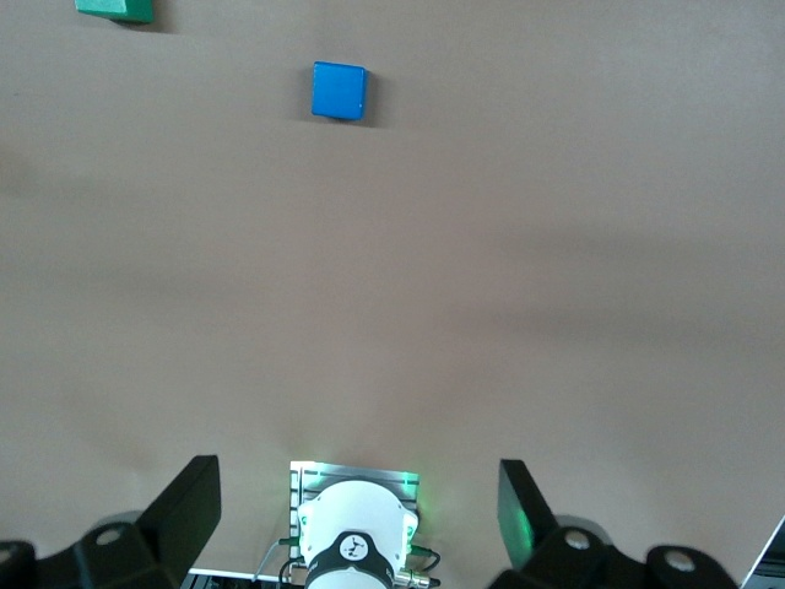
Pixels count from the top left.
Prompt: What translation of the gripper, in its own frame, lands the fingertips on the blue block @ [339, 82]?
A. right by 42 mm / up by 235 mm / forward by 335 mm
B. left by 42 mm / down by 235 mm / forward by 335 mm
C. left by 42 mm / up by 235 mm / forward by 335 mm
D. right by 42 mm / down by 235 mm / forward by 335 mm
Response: C.

